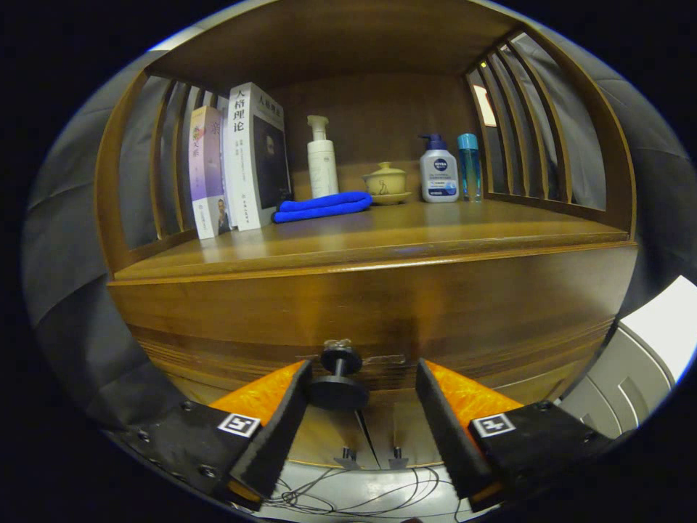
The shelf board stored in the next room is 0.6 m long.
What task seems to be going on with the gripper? The gripper seems to be reaching for the dark round knob on the front of the cabinet.
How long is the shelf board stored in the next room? The shelf board stored in the next room is 0.6 m long.
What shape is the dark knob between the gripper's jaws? The knob has a round, disc-like shape.
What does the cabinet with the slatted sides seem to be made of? Brown wood
How far does the camera sit from the spot at pixel (187,226)? 313mm
